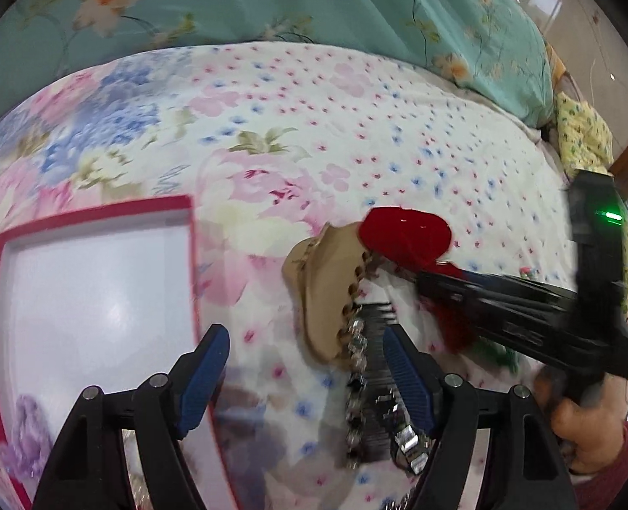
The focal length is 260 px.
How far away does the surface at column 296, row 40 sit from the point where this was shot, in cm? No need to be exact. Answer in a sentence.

From the lens, the surface at column 296, row 40 is about 27 cm away.

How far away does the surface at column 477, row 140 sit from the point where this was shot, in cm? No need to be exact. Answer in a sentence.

From the lens, the surface at column 477, row 140 is about 33 cm away.

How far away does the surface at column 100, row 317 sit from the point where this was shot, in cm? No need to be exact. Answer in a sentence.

From the lens, the surface at column 100, row 317 is about 13 cm away.

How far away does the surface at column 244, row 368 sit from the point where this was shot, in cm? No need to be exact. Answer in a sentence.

From the lens, the surface at column 244, row 368 is about 15 cm away.

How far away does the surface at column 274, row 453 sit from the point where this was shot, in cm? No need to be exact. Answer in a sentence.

From the lens, the surface at column 274, row 453 is about 13 cm away.

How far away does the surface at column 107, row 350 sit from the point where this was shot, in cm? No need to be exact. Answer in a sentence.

From the lens, the surface at column 107, row 350 is about 12 cm away.

